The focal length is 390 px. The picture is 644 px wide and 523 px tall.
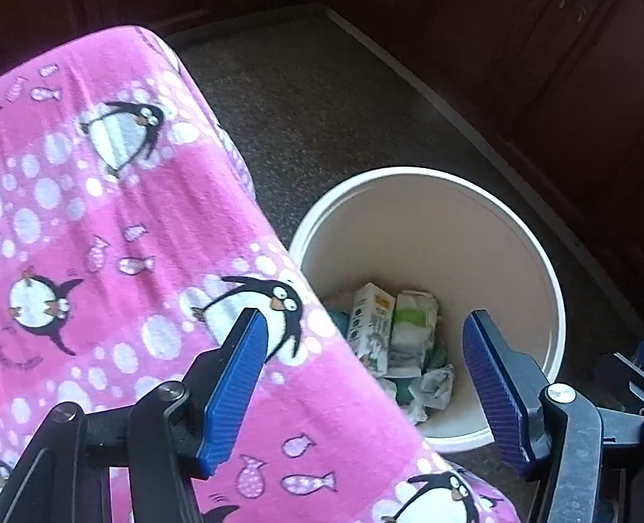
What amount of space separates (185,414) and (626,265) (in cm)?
108.8

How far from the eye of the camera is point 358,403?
0.18 m

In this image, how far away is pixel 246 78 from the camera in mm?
1075

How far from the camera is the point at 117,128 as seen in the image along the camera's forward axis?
0.705ft

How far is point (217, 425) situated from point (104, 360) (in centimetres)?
13.4

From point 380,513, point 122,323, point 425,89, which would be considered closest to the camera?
point 380,513

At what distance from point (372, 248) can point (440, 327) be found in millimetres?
169

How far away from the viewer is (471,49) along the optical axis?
87.7 centimetres

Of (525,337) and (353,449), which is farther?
(525,337)

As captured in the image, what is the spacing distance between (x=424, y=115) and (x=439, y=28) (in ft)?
0.92

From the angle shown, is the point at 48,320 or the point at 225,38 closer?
the point at 48,320

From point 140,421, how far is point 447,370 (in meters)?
0.48

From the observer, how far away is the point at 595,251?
2.810ft

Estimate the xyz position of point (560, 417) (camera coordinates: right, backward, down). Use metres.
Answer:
(0.048, -0.065, 0.034)

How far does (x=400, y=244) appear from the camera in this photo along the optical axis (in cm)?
46.9

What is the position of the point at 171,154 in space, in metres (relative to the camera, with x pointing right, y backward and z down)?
(-0.094, -0.218, -0.063)

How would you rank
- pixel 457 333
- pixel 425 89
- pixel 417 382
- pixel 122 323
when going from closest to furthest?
pixel 122 323 → pixel 417 382 → pixel 457 333 → pixel 425 89

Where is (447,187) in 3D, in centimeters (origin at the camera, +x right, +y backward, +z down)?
(12.9, -38.1, -7.6)

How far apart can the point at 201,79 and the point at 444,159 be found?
769 mm

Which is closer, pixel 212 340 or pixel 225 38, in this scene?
pixel 212 340

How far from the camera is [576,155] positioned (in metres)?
0.78

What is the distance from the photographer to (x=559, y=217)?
36.02 inches

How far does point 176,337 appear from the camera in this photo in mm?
184
